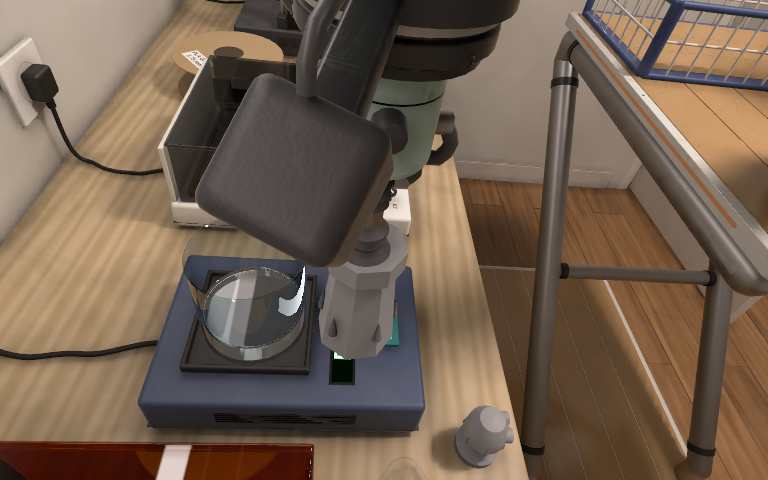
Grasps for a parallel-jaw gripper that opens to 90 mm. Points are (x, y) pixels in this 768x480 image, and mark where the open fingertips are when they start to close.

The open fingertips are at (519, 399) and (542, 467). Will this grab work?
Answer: No

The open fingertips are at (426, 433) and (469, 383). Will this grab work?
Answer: No

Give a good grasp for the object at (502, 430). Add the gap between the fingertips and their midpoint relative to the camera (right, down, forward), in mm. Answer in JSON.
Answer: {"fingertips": [[454, 406], [518, 465]], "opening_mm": 76, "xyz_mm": [97, 187, 444]}

